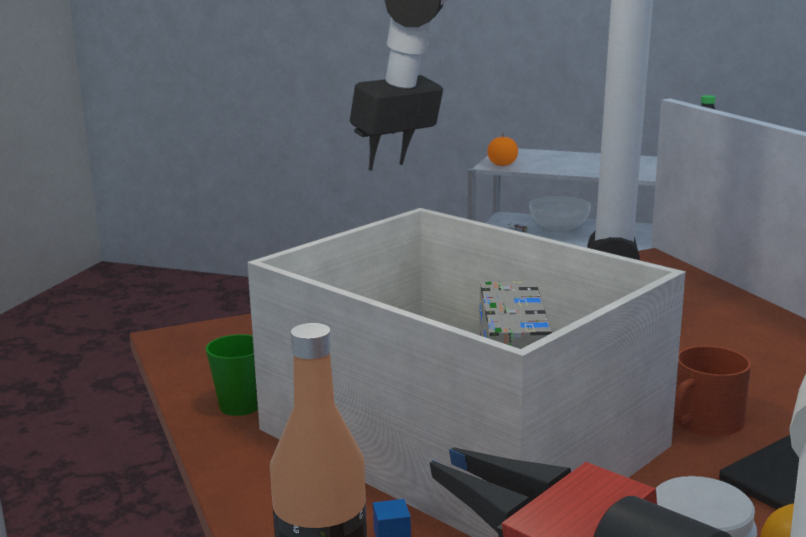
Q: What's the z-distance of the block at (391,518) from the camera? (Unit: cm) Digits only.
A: 100.0
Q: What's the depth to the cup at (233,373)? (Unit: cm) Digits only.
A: 125.2
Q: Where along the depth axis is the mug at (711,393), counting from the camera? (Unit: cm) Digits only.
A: 119.5
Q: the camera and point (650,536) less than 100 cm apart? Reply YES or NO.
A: YES.
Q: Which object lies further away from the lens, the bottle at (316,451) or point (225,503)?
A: point (225,503)
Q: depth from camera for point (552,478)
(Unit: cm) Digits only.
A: 74.0
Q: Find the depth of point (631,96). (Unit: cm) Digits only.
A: 136.4
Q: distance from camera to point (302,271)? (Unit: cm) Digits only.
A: 122.8
